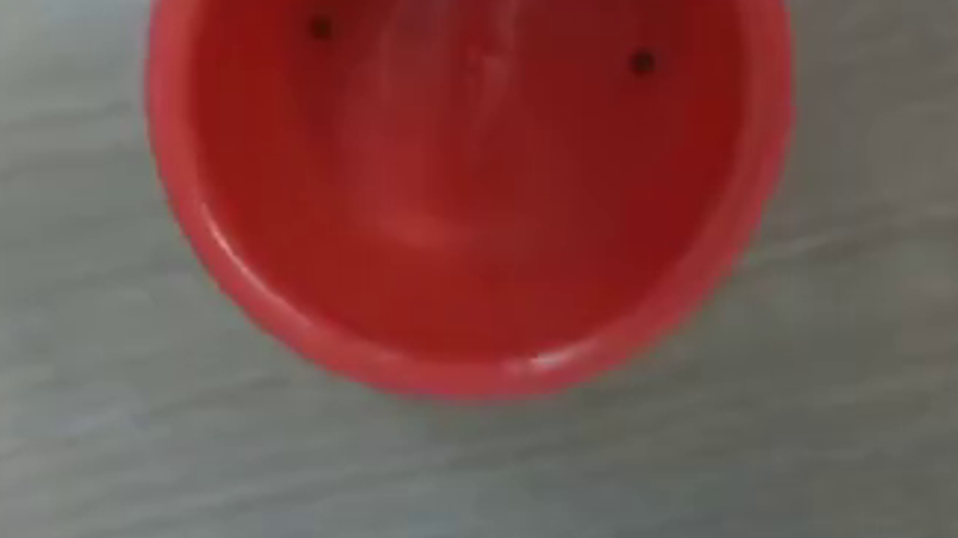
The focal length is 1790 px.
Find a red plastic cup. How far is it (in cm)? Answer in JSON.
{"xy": [468, 51], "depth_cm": 33.3}
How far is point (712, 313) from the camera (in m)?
0.341
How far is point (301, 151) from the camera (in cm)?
33.0
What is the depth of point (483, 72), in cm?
33.3
